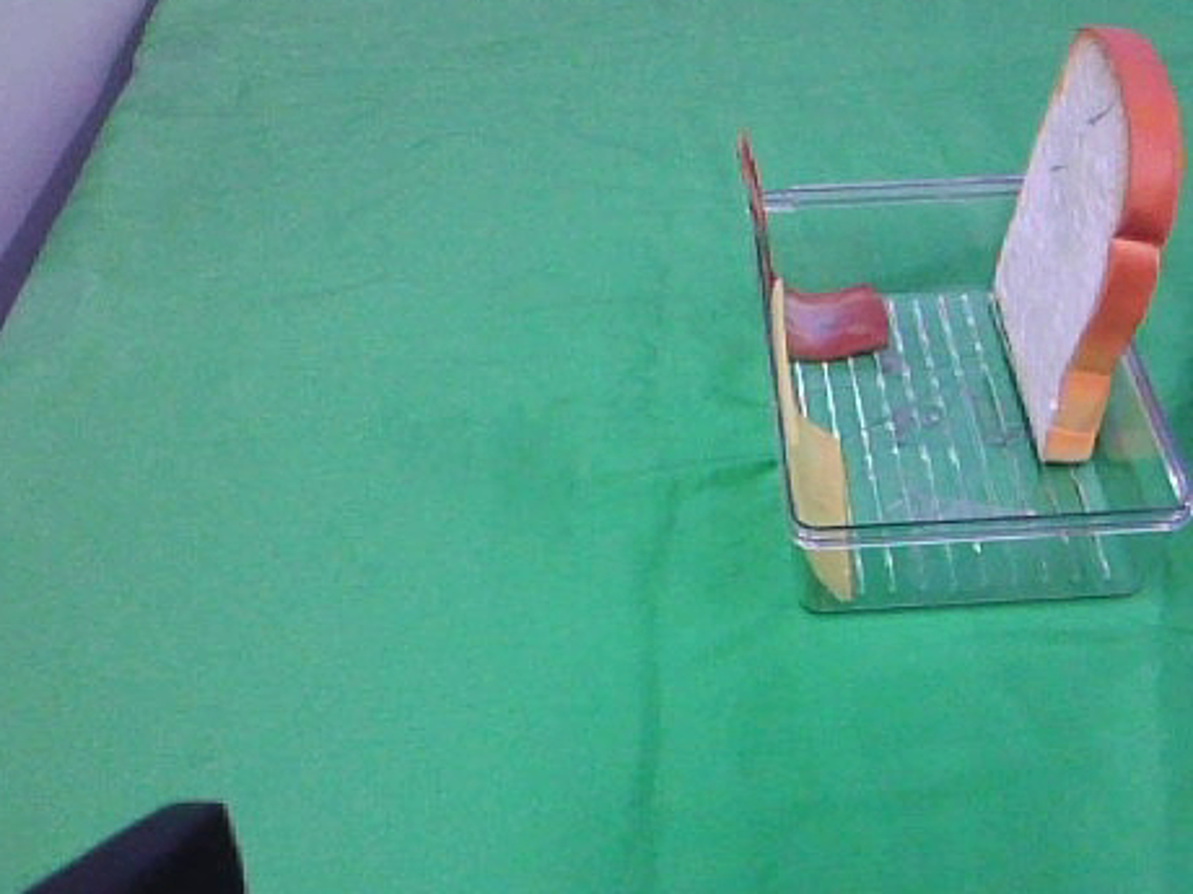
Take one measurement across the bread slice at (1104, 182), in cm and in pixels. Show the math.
Real span ≈ 13.7 cm
Endpoints: (1029, 419), (1148, 46)
Span in pixels = √((1148 - 1029)² + (419 - 46)²) = 392 px
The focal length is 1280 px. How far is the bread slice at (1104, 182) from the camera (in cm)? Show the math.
Depth = focal length × real span / span in pixels = 1280 × 13.7 / 392 = 44.7 cm
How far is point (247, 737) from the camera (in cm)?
41.3
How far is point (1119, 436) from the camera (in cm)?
47.1
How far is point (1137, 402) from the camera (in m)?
0.454
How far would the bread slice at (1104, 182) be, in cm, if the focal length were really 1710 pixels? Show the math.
Depth = focal length × real span / span in pixels = 1710 × 13.7 / 392 = 59.8 cm
